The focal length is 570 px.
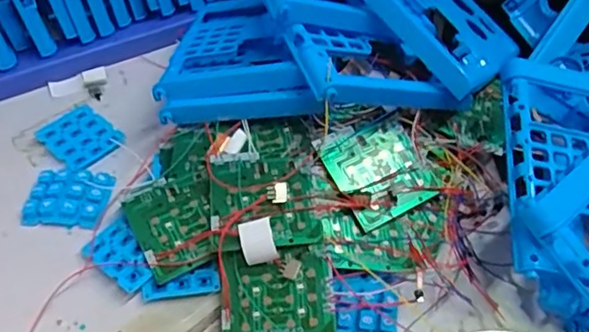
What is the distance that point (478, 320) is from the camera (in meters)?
0.39

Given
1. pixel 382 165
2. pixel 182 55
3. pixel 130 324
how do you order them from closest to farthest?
pixel 130 324
pixel 382 165
pixel 182 55

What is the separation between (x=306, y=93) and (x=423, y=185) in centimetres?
10.8

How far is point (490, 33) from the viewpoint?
1.627ft

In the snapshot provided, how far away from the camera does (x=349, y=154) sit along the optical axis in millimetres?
410

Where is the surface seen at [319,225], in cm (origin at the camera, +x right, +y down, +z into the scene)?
(1.6, 4.0, 37.9)

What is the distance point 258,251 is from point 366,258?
0.247 feet

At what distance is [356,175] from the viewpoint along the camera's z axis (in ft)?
1.33

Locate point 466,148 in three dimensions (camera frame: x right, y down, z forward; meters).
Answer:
(0.131, -0.013, 0.437)

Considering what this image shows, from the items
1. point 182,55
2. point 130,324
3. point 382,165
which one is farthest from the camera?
point 182,55

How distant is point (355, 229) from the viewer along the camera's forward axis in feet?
1.29

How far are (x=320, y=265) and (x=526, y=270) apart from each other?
0.13 m

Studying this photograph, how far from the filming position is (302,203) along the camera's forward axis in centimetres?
38.5

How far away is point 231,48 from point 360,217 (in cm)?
18.6

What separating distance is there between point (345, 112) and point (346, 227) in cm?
9.8

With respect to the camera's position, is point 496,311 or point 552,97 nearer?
point 496,311

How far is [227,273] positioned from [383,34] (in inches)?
8.57

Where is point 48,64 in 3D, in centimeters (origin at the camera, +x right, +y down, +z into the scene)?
(-22.1, -9.1, 51.5)

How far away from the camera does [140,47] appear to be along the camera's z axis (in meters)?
0.55

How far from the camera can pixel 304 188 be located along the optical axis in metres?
0.39

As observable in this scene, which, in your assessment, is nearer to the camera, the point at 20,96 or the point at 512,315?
the point at 512,315

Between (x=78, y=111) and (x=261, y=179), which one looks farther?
(x=78, y=111)

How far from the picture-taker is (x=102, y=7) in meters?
0.52
